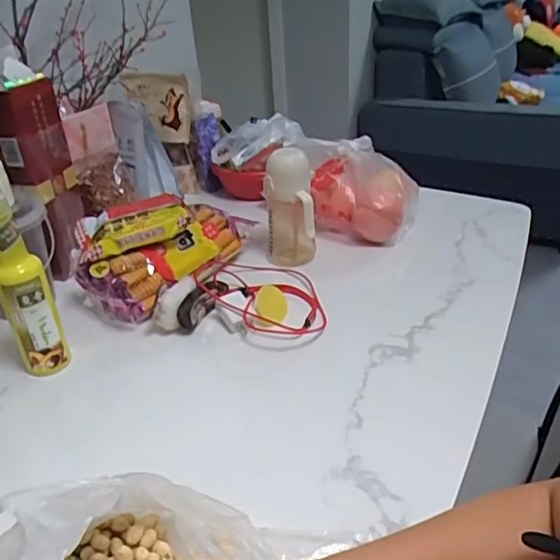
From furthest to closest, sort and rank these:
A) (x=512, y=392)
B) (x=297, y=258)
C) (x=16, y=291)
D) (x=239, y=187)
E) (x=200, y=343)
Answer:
1. (x=512, y=392)
2. (x=239, y=187)
3. (x=297, y=258)
4. (x=200, y=343)
5. (x=16, y=291)

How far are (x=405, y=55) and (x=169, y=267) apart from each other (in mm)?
1961

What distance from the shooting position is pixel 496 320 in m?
0.674

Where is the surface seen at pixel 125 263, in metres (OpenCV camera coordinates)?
(-0.207, -0.022, 0.708)

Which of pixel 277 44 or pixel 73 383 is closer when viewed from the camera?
pixel 73 383

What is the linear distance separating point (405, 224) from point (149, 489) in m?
0.628

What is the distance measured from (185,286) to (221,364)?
0.398ft

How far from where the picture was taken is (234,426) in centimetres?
60.3

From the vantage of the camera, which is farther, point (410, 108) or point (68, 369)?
point (410, 108)

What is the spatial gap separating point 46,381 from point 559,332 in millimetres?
1641

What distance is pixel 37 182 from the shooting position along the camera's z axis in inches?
30.44

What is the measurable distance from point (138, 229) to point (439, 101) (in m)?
2.010

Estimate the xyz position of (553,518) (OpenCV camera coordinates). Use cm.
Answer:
(18.0, 15.8, 34.9)

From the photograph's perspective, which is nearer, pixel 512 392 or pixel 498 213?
pixel 498 213

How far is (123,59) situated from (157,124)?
0.163m

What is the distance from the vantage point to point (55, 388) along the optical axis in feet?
2.011

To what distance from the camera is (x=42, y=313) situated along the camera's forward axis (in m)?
0.594

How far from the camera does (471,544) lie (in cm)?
35.9

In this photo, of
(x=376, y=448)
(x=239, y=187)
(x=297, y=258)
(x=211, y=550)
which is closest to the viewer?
(x=211, y=550)

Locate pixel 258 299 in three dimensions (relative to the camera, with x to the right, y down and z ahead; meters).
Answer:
(-0.028, 0.025, 0.703)

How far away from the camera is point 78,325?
705mm

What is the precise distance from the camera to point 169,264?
75.4 cm

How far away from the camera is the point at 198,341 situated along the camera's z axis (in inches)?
26.34
